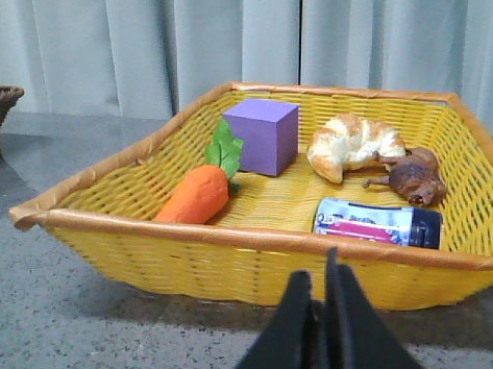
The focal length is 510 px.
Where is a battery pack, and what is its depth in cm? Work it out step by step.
Location: (377, 222)
Endpoints: (315, 215), (440, 230)
Span in pixels = sqrt((440 - 315)**2 + (230 - 215)**2) = 126 px
Actual span ~ 7.7 cm
Depth = focal length * actual span / span in pixels = 510 * 7.7 / 126 = 31.2 cm
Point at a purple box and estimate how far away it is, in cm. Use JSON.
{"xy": [262, 136], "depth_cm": 49.9}
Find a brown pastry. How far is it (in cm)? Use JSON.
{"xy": [416, 177], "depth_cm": 45.7}
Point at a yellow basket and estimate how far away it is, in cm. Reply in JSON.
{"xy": [285, 265], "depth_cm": 27.3}
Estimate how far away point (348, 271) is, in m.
0.112
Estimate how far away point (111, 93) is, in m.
0.805
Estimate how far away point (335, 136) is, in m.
0.510
